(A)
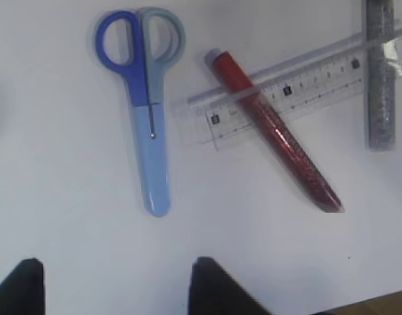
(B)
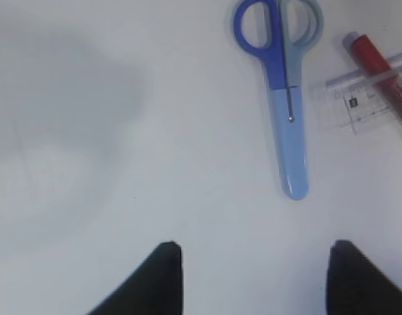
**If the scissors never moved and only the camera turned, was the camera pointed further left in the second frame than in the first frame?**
yes

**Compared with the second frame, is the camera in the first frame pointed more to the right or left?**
right

